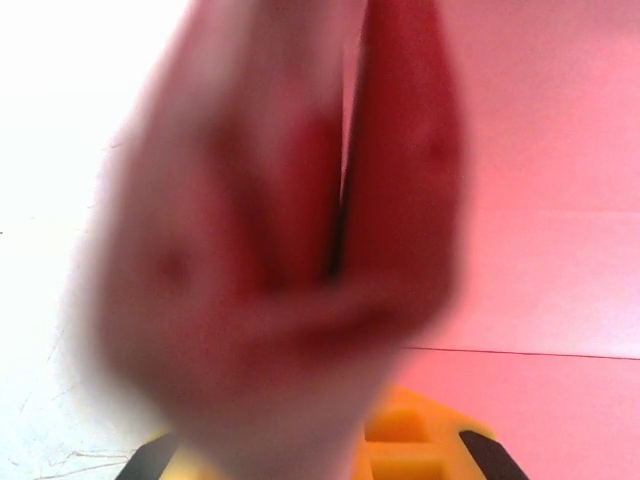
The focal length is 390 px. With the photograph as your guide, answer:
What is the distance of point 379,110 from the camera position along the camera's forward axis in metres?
0.122

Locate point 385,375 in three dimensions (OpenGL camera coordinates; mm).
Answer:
(20, -37, -108)

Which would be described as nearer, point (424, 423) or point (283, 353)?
point (424, 423)

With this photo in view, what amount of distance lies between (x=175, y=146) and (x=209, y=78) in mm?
24

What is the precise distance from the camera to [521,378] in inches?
4.53

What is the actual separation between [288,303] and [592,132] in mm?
116

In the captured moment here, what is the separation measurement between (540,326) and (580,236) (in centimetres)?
3.2

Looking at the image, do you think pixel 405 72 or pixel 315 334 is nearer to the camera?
pixel 315 334

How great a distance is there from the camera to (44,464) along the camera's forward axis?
91 mm

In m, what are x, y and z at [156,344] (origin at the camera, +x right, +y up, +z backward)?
(-0.039, -0.026, -0.097)

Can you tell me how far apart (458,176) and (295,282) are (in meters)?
0.063

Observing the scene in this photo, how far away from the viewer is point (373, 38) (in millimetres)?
127

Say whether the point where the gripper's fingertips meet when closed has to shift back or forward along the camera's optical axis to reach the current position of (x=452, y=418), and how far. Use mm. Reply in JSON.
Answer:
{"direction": "back", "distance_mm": 27}

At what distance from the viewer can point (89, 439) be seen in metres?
0.093

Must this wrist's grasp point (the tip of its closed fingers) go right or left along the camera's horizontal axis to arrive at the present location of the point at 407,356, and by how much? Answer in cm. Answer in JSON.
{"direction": "right", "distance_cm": 2.6}

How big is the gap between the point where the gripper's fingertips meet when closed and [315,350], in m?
0.009

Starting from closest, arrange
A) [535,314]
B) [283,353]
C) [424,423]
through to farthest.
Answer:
1. [424,423]
2. [283,353]
3. [535,314]

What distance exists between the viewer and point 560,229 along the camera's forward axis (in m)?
0.123

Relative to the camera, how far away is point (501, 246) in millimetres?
120

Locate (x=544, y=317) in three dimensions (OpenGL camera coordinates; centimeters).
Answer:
(7.0, -2.3, -11.9)

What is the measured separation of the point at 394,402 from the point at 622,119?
0.427 ft

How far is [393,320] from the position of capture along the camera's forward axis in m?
0.111

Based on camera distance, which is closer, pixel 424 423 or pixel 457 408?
pixel 424 423

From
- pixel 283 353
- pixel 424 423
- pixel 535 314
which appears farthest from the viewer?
pixel 535 314

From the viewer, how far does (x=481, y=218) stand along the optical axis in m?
0.121

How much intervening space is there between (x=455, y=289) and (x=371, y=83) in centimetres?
6.9

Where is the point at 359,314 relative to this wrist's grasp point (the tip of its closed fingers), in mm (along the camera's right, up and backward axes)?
(11, 16, -13)
